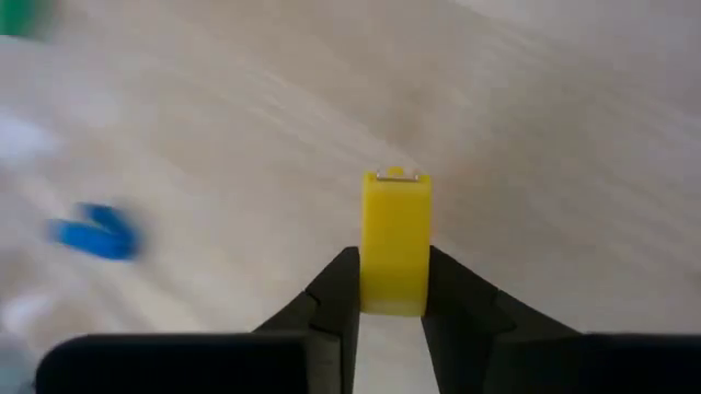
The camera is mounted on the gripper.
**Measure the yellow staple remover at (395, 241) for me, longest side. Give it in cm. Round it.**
4 cm.

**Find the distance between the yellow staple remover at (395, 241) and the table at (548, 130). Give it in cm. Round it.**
6 cm.

